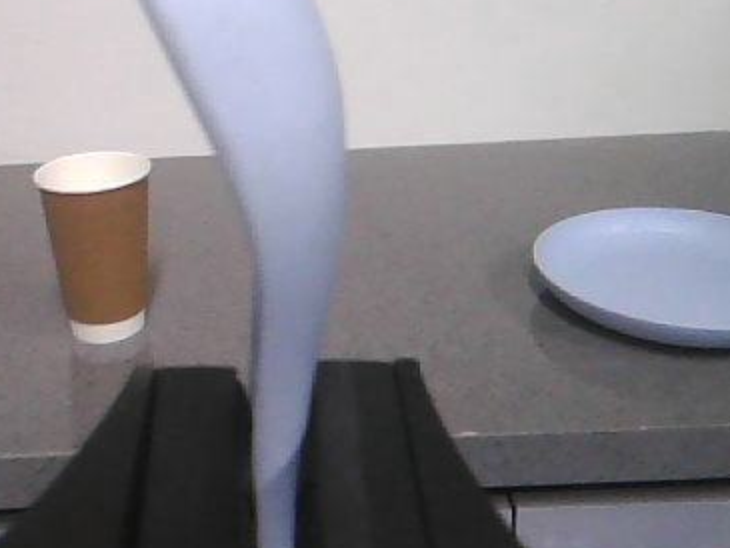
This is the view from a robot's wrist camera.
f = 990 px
Give me the range from the camera to the point at (353, 115). A rough figure will do.
114 centimetres or so.
What distance is there between the point at (353, 115) and the point at (479, 259)? A rough figure will do.
Just about 32 centimetres.
For this image, determine the depth of the point at (683, 155). A rough figure will do.
Roughly 114 centimetres.
Is the point at (479, 259) more remote from the camera than the point at (195, 475)? True or false?
true
The point at (187, 147) — depth? A rough figure will do.
I'd say 118 centimetres.
